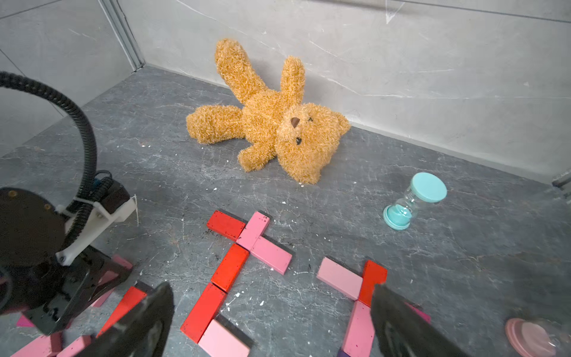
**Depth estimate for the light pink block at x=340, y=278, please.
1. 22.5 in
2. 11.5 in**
2

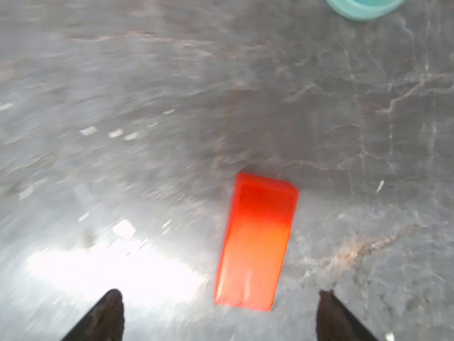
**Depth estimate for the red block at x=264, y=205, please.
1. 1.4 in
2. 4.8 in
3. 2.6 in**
2

